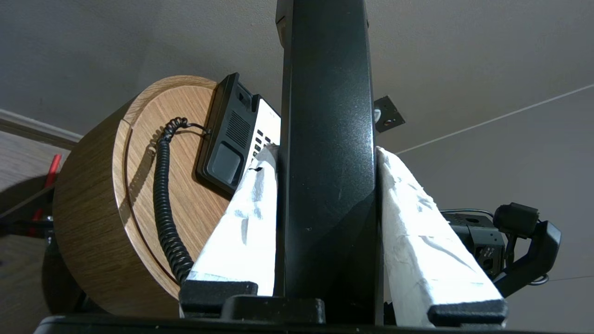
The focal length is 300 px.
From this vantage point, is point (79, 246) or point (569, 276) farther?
point (569, 276)

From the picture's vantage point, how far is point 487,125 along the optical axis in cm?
93.4

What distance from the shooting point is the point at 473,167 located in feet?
3.060

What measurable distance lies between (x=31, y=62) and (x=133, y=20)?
0.226 meters

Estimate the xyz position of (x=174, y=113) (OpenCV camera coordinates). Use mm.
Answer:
(-189, -84, 453)

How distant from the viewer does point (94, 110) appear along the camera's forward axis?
0.692m

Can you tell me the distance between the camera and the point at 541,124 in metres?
0.846

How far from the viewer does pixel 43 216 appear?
696 mm

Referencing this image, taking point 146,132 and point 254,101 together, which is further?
point 254,101

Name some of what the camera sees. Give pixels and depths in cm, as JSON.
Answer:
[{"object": "phone handset", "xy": [327, 153], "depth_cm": 10.5}]

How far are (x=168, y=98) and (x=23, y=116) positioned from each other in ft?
1.631

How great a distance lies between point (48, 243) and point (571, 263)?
1277 millimetres

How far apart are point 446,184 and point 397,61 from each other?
481mm

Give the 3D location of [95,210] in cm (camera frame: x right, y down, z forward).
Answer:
(-23.6, 4.7, 34.7)

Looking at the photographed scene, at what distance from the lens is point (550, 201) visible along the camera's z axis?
79.3 centimetres

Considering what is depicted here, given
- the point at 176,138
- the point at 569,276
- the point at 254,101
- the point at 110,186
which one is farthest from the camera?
the point at 569,276

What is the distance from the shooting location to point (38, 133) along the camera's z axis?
740mm

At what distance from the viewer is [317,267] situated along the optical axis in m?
0.095
